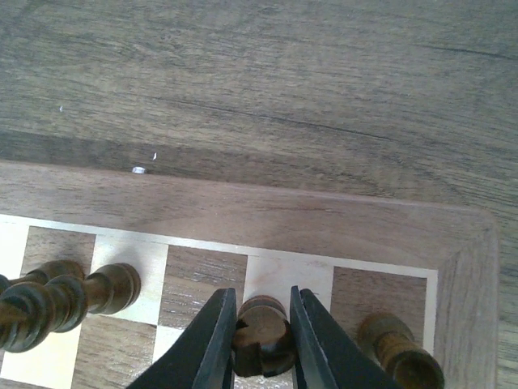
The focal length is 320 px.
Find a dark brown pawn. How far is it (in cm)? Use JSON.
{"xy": [35, 309], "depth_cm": 7.4}
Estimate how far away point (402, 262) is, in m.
0.107
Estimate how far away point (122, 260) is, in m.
0.121
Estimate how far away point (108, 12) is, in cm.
16.5
